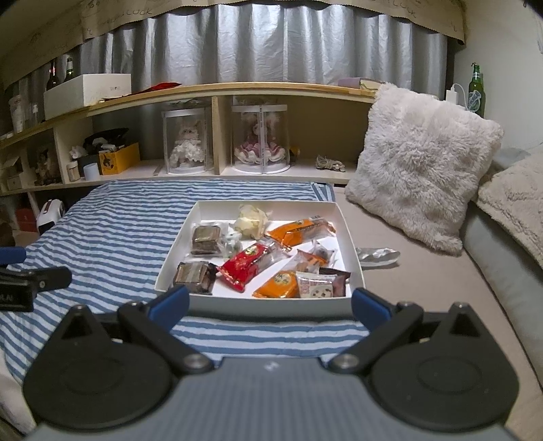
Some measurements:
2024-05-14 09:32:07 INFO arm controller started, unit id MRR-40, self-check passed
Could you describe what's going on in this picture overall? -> A shallow white box holding assorted snack-like packets sits on a striped blue and white cloth, with the dark gripper in the foreground. Behind it is a wooden shelf with clear containers and other odds and ends, in front of a grey curtain. Textured cushions rest on the right.
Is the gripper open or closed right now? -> It's open.
Estimate depth: the silver wrapper @ 378,254. Roughly is fine. -> 487 millimeters
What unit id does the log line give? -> MRR-40
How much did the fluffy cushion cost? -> I can't tell its price from a photo.
